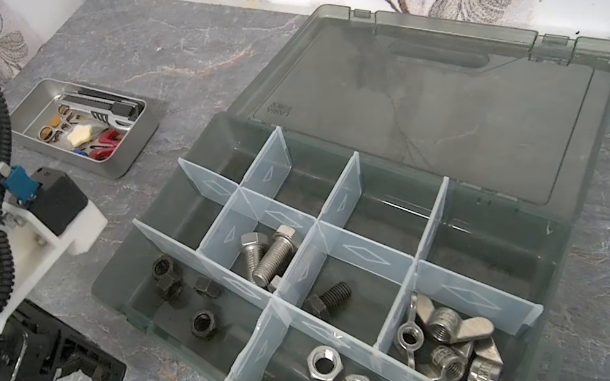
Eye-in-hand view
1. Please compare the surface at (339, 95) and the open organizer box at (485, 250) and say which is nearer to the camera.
It's the open organizer box at (485, 250).
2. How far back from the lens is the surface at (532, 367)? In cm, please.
Around 24.5 centimetres.
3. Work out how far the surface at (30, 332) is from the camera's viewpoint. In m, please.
About 0.202 metres.
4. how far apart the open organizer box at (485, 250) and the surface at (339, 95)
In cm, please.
~20.2 centimetres
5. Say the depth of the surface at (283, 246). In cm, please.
Looks like 33.8 centimetres.
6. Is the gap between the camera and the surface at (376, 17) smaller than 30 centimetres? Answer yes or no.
No
